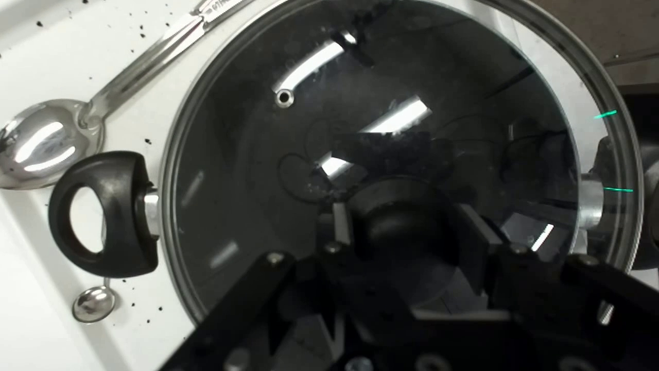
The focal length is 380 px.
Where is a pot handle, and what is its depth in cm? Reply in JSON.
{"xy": [126, 211], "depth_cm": 23.3}
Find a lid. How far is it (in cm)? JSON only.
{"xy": [231, 155], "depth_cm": 22.3}
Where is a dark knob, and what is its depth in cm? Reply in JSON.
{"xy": [406, 226], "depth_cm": 16.1}
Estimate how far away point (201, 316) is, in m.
0.215
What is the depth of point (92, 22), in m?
0.328
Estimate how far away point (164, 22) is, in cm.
32.8
